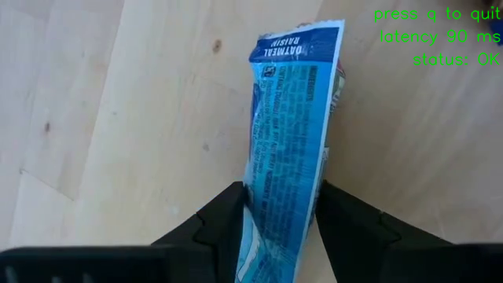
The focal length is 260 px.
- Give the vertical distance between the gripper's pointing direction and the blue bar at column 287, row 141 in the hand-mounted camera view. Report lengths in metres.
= up: 0.027
